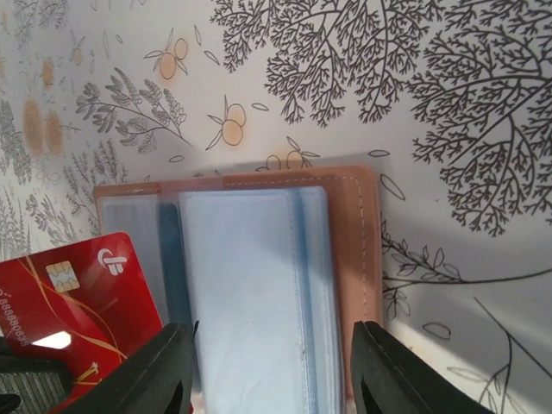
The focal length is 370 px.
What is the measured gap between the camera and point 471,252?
0.289ft

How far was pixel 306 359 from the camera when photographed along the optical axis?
11.5 centimetres

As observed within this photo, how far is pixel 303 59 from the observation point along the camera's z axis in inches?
4.37

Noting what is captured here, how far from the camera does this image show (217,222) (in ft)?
0.430

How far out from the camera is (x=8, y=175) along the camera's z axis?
330mm

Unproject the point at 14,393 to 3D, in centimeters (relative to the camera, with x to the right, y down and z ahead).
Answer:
(-9.5, 6.7, 13.0)

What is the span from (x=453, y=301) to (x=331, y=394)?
0.047 metres

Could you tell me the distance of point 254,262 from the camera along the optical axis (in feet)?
0.403

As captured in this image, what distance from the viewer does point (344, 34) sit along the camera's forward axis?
10.1 cm

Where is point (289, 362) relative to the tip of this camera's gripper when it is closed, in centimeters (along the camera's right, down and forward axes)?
(0.4, 1.6, 2.4)

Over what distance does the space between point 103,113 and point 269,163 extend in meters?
0.119

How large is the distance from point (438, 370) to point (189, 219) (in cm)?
9.6

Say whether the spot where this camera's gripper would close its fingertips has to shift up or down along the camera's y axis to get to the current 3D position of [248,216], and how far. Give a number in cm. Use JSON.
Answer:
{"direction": "up", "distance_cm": 3.2}

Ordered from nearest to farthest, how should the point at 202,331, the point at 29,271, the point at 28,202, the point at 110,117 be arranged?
the point at 29,271 → the point at 202,331 → the point at 110,117 → the point at 28,202

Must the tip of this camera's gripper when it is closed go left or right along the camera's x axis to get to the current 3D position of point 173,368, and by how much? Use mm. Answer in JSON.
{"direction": "left", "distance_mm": 22}

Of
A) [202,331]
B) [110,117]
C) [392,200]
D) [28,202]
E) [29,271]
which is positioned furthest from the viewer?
[28,202]

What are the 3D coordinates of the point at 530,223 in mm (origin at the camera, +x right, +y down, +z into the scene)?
(55, 4, 80)

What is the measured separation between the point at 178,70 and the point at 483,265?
128mm

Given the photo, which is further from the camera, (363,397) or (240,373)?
(240,373)

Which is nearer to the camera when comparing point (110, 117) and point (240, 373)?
point (240, 373)

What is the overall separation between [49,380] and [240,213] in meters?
0.093

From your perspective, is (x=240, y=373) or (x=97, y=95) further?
(x=97, y=95)

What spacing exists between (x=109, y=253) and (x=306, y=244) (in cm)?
7.4

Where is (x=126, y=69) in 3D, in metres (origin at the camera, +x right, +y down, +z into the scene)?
(-0.071, -0.066, 0.175)

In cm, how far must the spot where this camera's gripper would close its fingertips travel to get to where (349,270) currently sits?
2.9

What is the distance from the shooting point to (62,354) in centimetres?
13.5

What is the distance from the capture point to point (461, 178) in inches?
3.45
